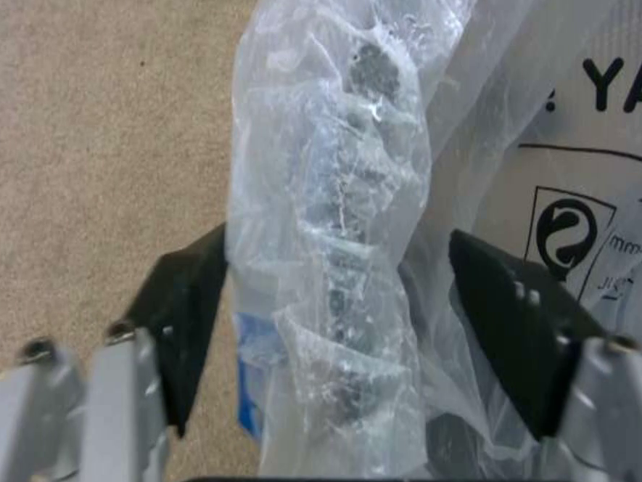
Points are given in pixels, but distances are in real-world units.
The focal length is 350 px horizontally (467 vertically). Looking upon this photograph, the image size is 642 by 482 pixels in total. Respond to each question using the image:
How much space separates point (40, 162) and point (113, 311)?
0.156 meters

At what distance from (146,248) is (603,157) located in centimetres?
36.5

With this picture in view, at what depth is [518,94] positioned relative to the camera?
0.196 meters

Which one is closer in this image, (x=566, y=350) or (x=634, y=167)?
(x=566, y=350)

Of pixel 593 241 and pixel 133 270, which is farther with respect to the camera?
pixel 133 270

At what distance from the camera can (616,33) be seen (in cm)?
16.8

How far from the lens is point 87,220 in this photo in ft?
1.147

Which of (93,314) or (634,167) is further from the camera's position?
(93,314)

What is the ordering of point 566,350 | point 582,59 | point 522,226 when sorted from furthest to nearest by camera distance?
point 522,226
point 582,59
point 566,350

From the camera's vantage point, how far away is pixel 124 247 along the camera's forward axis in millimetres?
344

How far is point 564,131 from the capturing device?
0.199 meters

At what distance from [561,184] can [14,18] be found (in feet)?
1.891

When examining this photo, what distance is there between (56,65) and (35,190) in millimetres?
119

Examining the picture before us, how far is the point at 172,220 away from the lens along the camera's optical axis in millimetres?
354

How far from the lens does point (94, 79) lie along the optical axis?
1.288ft

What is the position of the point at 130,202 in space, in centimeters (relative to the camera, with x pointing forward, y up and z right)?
(35.7, 3.0, -19.8)

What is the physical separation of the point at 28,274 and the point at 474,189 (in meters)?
0.404

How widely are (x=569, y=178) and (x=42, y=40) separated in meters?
0.535

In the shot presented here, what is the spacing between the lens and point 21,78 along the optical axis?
389mm

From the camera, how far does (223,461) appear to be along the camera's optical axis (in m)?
0.300

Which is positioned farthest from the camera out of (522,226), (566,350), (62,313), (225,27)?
(225,27)

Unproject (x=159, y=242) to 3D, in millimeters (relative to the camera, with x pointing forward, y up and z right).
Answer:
(348, -1, -163)

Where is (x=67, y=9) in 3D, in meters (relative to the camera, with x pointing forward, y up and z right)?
(0.416, 0.212, -0.309)
